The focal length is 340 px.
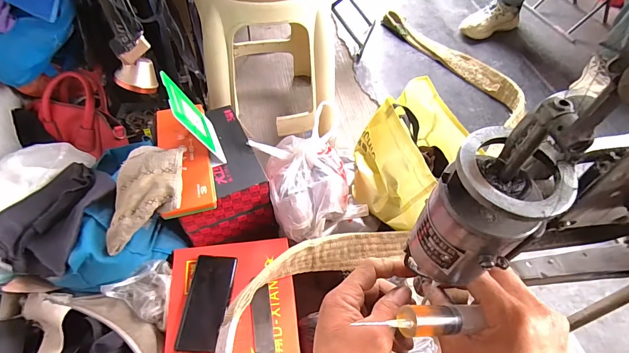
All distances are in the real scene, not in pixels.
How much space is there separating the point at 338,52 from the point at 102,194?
855 mm

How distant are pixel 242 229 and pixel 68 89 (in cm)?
51.6

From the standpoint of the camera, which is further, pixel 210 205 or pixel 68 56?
pixel 68 56

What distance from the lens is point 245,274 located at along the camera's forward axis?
2.070 ft

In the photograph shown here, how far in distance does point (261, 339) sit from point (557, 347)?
440mm

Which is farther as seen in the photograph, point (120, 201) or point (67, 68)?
point (67, 68)

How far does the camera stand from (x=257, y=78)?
1.077 m

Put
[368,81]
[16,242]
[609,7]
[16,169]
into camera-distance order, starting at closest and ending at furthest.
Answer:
[16,242]
[16,169]
[368,81]
[609,7]

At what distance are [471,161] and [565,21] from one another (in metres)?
1.610

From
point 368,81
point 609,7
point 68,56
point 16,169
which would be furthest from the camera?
point 609,7

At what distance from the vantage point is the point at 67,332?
1.715ft

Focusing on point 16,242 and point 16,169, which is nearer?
point 16,242

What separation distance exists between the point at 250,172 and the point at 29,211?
0.368 m

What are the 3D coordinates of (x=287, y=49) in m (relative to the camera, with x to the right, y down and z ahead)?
(-0.078, -0.373, 1.006)

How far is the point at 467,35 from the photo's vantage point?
4.009 ft

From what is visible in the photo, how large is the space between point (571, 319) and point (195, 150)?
0.616 meters

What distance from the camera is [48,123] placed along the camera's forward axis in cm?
74.5

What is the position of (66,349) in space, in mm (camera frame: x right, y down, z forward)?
(-374, 261, 518)

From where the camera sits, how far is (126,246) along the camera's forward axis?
559mm

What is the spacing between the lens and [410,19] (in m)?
1.271

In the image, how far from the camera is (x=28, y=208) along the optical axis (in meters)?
0.575

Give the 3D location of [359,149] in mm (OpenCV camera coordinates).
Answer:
(106, -63, 809)

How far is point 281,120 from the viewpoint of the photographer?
0.829 m
